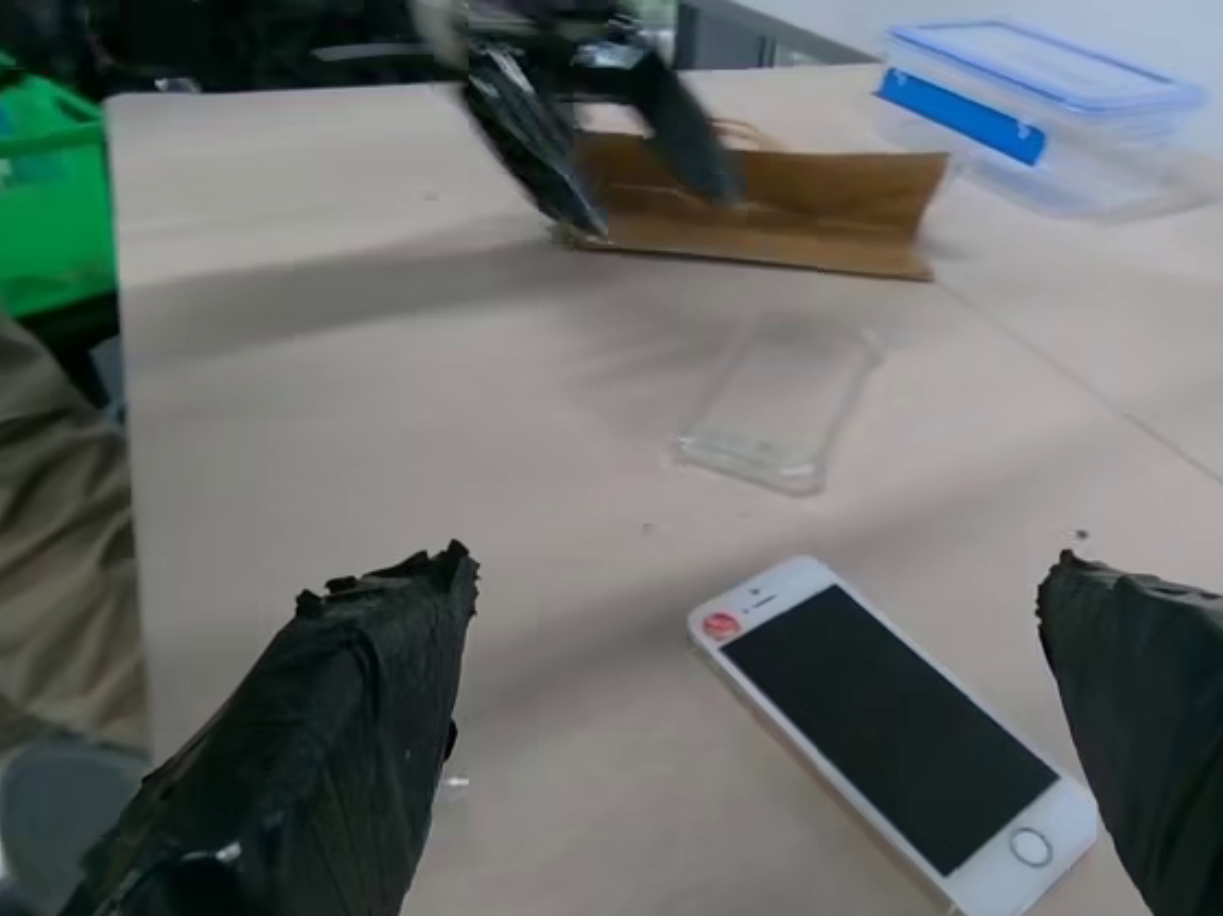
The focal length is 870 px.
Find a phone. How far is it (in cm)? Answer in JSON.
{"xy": [886, 729], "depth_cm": 23.6}
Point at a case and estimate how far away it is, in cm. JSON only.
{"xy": [781, 398], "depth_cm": 34.8}
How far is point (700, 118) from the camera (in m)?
0.312
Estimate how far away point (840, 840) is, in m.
0.215
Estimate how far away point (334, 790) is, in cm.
6.4
